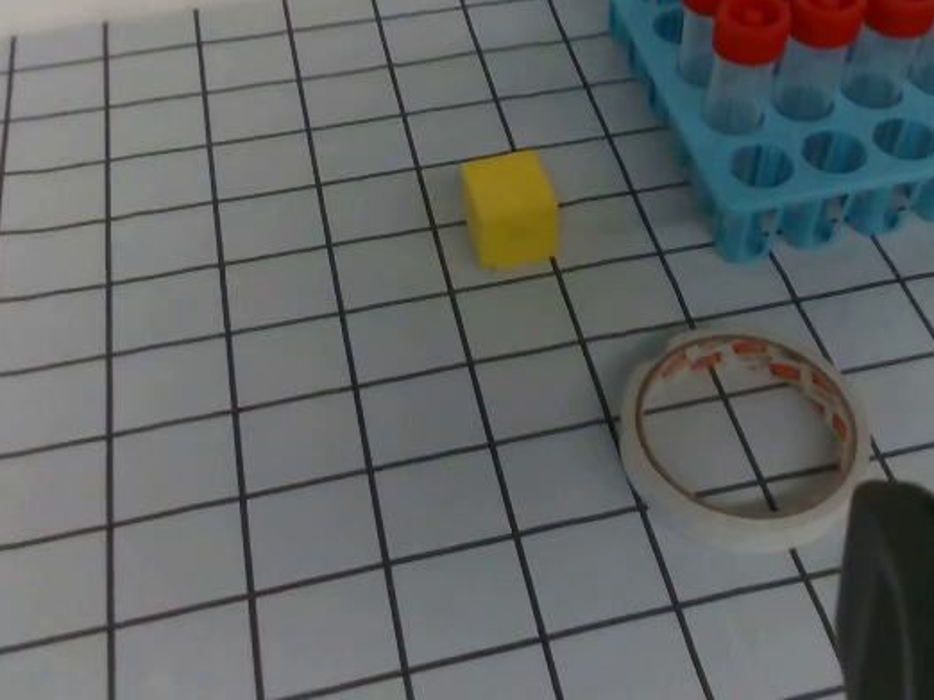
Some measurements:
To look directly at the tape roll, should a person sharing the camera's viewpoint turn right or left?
right

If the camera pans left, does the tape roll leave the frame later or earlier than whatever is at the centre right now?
earlier

